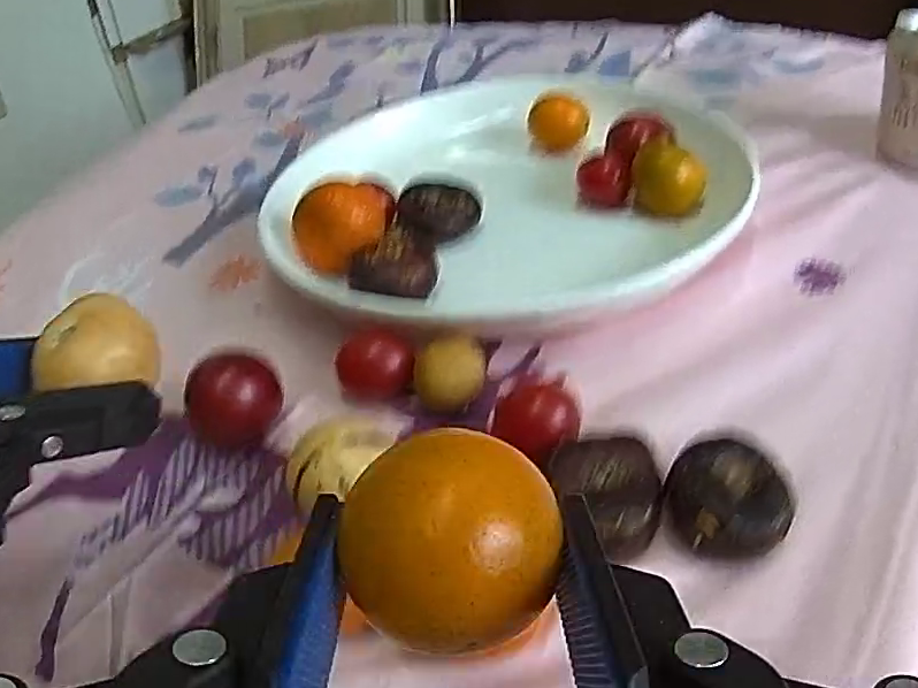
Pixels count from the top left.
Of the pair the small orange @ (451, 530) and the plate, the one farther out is the plate.
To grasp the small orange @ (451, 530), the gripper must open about 4 cm.
